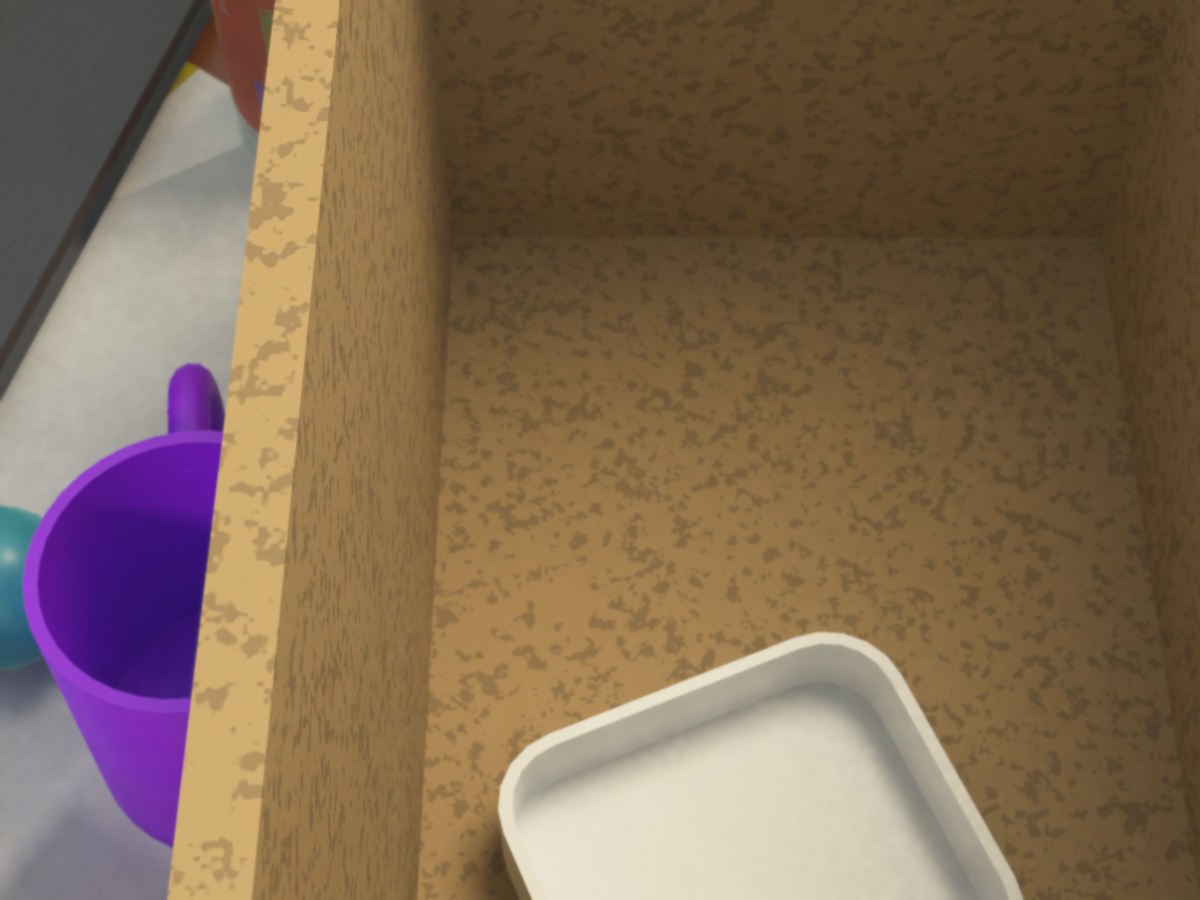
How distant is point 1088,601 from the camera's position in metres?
0.53

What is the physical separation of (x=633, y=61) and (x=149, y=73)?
0.16 m

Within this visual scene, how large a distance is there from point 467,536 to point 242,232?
0.12m

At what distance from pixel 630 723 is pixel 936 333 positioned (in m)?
0.15

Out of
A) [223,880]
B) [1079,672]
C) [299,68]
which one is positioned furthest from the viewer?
[1079,672]

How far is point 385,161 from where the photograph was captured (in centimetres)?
41.3

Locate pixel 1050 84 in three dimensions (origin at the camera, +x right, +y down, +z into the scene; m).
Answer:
(0.114, -0.092, 0.538)

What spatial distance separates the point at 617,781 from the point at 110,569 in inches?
5.02

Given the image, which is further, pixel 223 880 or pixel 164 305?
pixel 164 305

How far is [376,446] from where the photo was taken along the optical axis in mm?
399

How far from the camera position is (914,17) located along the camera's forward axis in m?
0.52

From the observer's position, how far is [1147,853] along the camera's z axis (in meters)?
0.49

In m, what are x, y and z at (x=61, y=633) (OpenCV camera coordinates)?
(-0.118, 0.040, 0.466)

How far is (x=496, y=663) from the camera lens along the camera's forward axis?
0.52 metres

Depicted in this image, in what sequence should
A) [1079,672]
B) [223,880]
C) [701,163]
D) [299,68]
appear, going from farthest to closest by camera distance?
[701,163], [1079,672], [299,68], [223,880]

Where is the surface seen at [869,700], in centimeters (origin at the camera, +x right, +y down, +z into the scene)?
(6.5, 6.0, 51.0)

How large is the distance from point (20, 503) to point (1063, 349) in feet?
0.91

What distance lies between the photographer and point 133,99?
1.990 ft

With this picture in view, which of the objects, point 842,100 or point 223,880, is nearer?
point 223,880

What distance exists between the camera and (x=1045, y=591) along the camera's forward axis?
1.740ft

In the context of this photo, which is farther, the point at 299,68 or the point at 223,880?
the point at 299,68

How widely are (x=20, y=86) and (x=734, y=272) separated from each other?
0.695 ft

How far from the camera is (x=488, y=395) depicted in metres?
0.56
